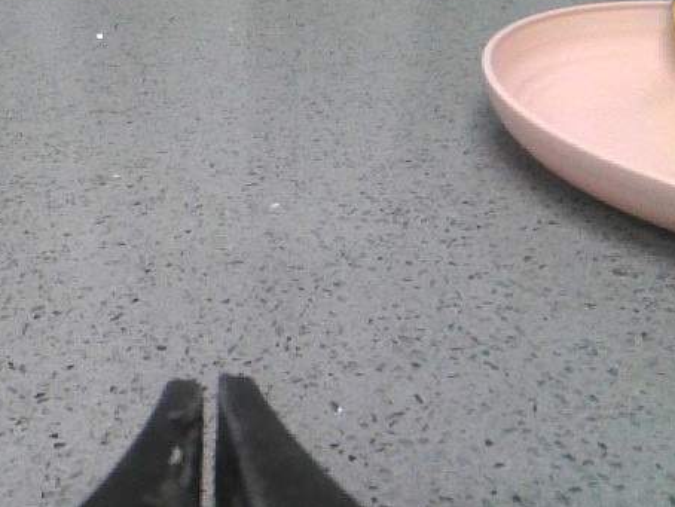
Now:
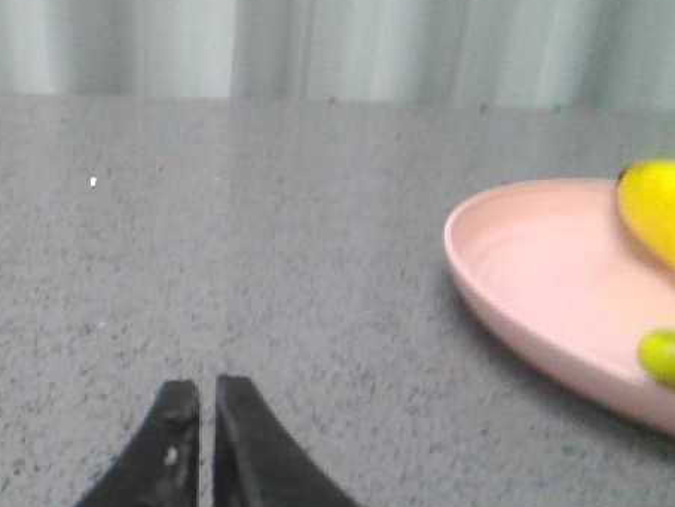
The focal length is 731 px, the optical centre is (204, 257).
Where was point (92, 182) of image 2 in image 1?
[99, 36]
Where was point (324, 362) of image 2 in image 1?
[354, 200]
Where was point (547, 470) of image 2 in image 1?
[596, 293]
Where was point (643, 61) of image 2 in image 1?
out of view
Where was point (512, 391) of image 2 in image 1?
[557, 219]
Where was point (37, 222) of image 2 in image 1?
[43, 79]
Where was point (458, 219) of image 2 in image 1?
[498, 44]
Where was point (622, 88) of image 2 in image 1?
out of view
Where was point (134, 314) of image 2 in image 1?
[150, 163]
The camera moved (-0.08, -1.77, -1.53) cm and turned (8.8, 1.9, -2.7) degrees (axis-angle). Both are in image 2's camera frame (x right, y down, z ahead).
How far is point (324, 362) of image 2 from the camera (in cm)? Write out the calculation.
In image 1: (354, 200)
Lens distortion: small
Without the rotation = (354, 200) rotated by (-8.8, -1.9, 2.7) degrees = (329, 319)
Shift in y = 319 - 362 = -43 px
Pixels from centre = 319 - 257 = 62 px
Depth = (focal length · move down - pixels from centre · move ahead) / shift = (731 · (-1.77) - 62 · (-1.53)) / (-43) = (-1293.87 - (-94.86)) / (-43) = -1199.01 / (-43) = 27.9 cm
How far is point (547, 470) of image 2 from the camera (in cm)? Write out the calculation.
In image 1: (596, 293)
Lens distortion: small
Without the rotation = (596, 293) rotated by (-8.8, -1.9, 2.7) degrees = (568, 424)
Shift in y = 424 - 470 = -46 px
Pixels from centre = 424 - 257 = 167 px
Depth = (focal length · move down - pixels from centre · move ahead) / shift = (731 · (-1.77) - 167 · (-1.53)) / (-46) = (-1293.87 - (-255.51)) / (-46) = -1038.36 / (-46) = 22.6 cm
